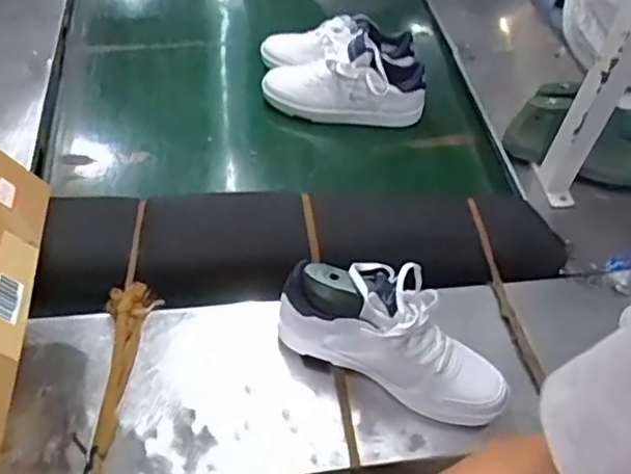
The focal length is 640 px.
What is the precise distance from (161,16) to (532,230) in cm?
94.4

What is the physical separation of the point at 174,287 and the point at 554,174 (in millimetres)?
596

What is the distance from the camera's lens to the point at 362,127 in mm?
1140

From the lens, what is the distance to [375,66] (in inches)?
42.81

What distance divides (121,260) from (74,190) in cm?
28.3

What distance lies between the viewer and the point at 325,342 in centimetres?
75.7

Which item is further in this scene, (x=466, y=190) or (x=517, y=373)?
(x=466, y=190)

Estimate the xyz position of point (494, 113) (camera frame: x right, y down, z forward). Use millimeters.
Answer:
(348, -239, 1230)

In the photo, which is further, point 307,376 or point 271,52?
point 271,52

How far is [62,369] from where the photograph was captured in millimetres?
758

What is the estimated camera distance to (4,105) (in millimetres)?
1087

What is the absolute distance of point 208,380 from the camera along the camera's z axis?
777mm

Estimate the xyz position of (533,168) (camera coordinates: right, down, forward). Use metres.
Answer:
(0.358, -0.111, 1.038)

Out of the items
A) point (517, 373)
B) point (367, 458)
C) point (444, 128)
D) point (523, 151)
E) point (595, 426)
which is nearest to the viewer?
point (595, 426)

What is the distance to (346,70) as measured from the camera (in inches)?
42.65

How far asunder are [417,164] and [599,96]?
1.252 ft

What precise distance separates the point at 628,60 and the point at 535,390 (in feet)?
1.452

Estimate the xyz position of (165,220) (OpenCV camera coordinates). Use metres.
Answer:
(-0.206, -0.022, 0.874)

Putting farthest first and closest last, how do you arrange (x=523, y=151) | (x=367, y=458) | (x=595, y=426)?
1. (x=523, y=151)
2. (x=367, y=458)
3. (x=595, y=426)

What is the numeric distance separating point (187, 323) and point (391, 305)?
0.268 m

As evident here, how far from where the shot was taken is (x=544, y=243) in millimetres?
919

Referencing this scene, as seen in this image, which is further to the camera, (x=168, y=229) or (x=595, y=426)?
(x=168, y=229)

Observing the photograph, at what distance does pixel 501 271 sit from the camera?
2.934 ft
